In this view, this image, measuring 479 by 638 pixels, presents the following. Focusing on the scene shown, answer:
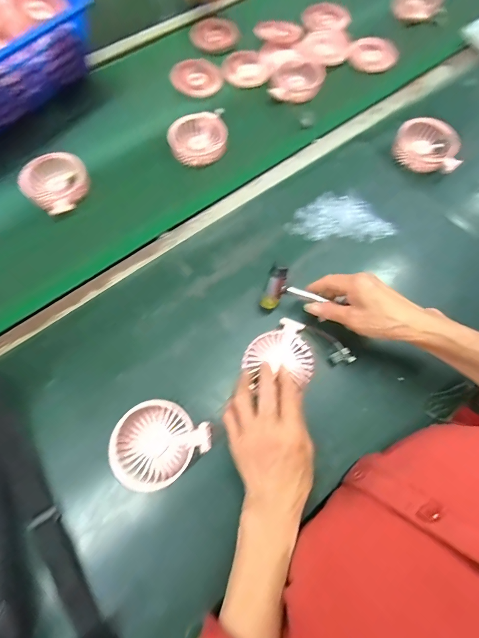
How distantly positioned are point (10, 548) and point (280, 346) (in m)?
0.356

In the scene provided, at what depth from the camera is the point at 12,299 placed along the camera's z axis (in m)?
0.666

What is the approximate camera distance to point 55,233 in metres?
0.720

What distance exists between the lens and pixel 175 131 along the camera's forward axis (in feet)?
1.707

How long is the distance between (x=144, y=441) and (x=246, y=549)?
15.9 centimetres

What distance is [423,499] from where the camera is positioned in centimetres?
24.6

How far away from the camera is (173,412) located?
36.2cm

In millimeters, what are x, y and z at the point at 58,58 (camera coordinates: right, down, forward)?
(-301, -434, 520)

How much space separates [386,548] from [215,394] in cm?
22.9

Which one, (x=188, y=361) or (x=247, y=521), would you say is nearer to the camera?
(x=247, y=521)

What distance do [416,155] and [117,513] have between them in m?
0.672

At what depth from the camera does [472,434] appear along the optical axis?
0.973ft

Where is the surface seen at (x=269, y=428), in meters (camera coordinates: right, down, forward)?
(0.030, 0.111, 0.318)

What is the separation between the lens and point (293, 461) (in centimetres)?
30.9

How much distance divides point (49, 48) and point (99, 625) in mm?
785

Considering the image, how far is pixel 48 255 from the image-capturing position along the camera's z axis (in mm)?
718

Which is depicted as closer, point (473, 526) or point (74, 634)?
point (473, 526)

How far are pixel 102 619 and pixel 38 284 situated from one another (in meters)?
0.631

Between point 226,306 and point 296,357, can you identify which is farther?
point 226,306

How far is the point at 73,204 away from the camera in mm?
475

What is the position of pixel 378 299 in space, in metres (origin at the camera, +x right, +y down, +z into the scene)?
(0.151, -0.021, 0.339)

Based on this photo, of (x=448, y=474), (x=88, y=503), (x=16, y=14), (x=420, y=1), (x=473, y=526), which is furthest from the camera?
(x=420, y=1)

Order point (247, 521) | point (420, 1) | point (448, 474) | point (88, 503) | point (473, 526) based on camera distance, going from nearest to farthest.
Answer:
point (473, 526) < point (448, 474) < point (247, 521) < point (88, 503) < point (420, 1)
